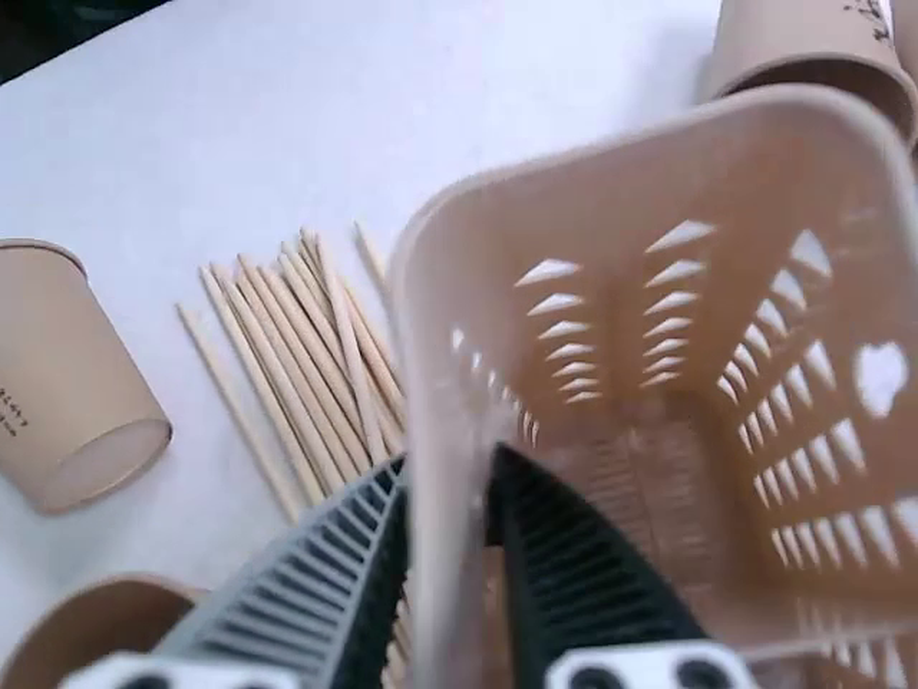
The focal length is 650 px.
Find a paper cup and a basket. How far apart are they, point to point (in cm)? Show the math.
Paper cup: pixel (772, 42), depth ≈ 20.7 cm
Basket: pixel (706, 388), depth ≈ 21.4 cm
Offset in the image plane ≈ 11.2 cm
Depth offset = 21.4 - 20.7 = 0.7 cm
Straight-line distance = √(offset in the image plane² + depth offset²) = √(11.2² + 0.7²) = 11.2 cm
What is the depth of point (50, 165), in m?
0.341
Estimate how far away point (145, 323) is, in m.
0.297
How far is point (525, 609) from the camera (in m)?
0.089
